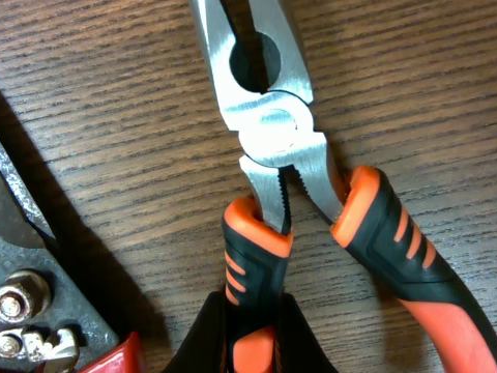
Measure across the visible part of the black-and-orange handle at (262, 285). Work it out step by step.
True span ~ 1.3 cm
Endpoints: (226, 285), (282, 285)
Span in the image = 282 - 226 = 56 px
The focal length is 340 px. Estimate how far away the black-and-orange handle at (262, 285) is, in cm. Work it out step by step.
Depth = focal length * true span / span in the image = 340 * 1.3 / 56 = 7.9 cm
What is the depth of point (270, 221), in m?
0.076
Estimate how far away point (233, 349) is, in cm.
7.7
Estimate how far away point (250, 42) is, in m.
0.081
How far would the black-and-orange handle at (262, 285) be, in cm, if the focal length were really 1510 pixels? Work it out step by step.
Depth = focal length * true span / span in the image = 1510 * 1.3 / 56 = 35.1 cm
